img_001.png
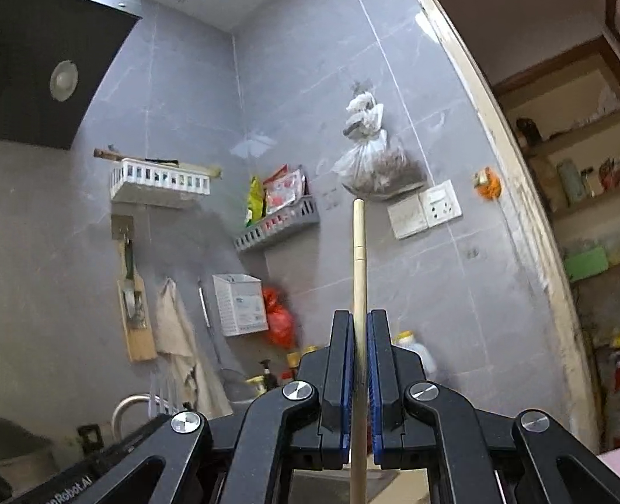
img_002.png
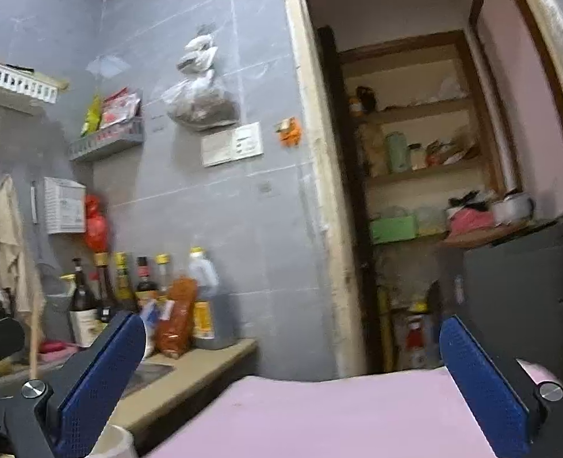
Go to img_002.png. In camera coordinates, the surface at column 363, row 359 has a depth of 85cm.
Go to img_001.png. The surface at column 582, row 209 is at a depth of 153cm.
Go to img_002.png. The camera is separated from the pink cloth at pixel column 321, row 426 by 40cm.
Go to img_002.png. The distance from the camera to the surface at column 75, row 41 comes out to 99cm.
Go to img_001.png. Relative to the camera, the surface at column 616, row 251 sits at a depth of 134cm.
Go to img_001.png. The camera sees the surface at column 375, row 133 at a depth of 80cm.
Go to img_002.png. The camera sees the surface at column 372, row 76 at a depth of 208cm.
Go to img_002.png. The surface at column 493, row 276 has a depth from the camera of 100cm.
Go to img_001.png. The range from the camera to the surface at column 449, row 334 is 75cm.
